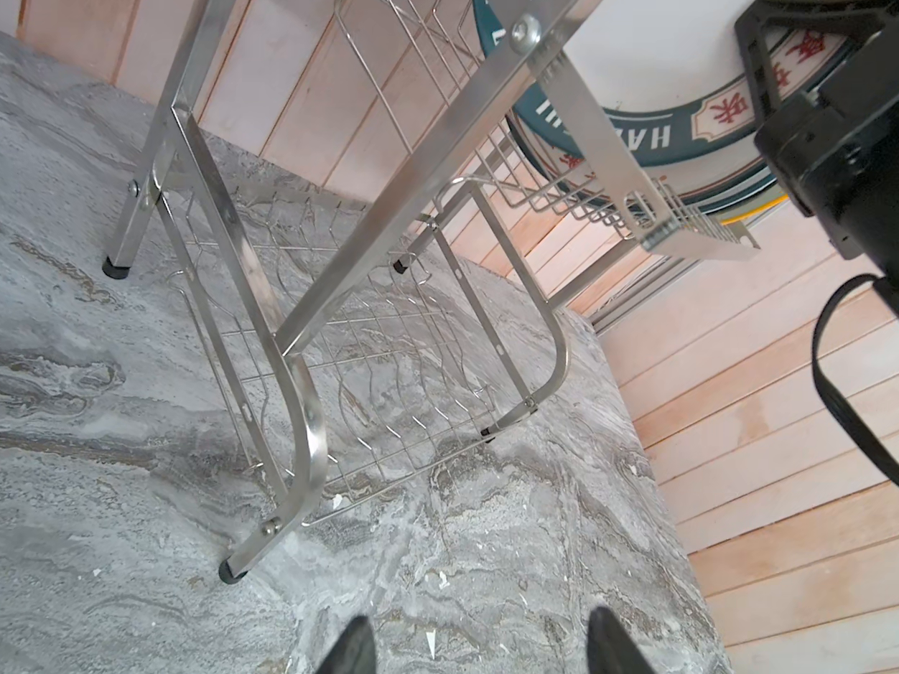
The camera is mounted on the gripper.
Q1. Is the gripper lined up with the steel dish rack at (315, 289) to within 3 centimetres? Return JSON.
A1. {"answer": false}

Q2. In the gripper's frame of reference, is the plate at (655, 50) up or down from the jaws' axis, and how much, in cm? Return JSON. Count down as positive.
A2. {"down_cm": -10.6}

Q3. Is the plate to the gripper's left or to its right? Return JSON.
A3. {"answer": "right"}

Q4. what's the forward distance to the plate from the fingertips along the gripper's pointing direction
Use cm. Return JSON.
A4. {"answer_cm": 20.2}

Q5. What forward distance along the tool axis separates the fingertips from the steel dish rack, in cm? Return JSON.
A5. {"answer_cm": 14.8}

